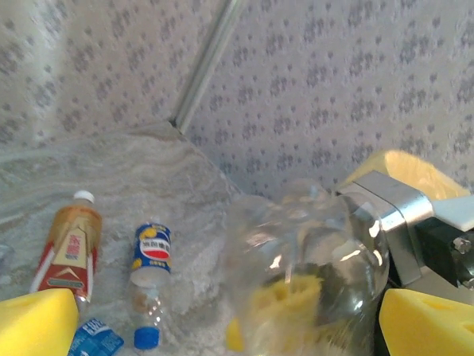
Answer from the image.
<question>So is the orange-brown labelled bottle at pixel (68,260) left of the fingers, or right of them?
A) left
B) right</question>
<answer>A)</answer>
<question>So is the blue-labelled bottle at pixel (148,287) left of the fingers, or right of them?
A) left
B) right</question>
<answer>A)</answer>
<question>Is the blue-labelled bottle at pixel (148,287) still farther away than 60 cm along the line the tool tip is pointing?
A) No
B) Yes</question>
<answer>A)</answer>
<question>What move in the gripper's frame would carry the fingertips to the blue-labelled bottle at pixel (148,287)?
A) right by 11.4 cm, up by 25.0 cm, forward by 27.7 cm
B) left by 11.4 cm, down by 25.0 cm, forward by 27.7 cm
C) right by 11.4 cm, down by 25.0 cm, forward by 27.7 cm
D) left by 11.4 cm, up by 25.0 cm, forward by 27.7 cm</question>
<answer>B)</answer>
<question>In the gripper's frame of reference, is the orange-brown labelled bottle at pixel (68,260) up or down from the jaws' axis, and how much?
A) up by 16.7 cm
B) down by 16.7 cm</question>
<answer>B)</answer>
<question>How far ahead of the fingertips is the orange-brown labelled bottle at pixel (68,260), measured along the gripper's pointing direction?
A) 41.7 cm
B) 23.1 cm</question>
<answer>B)</answer>
